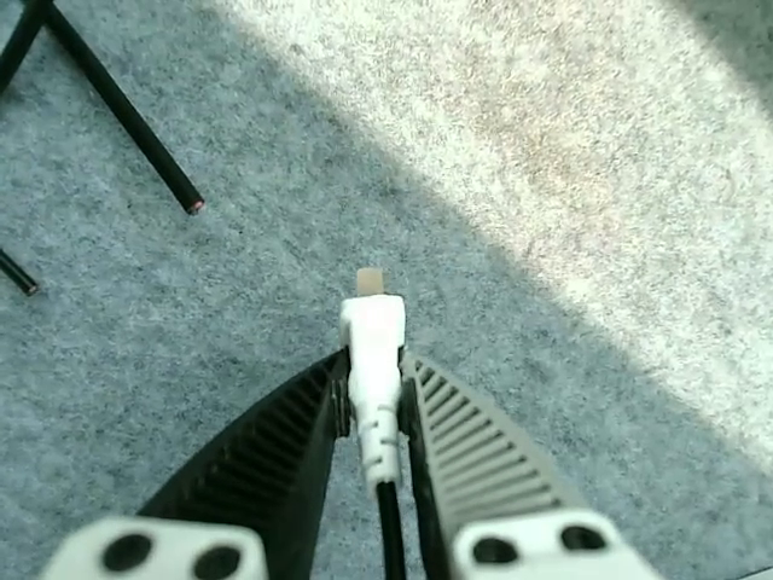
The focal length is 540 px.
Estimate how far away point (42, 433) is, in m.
0.185
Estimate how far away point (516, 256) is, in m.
0.182
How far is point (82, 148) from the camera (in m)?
0.158
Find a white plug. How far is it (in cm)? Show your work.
Position in the image: (371, 319)
Edges: (373, 271), (373, 496)
Size in pixels = 496 - 271 = 225 px
Real size: about 5.2 cm
Depth = focal length * real size / size in pixels = 540 * 5.2 / 225 = 12.5 cm
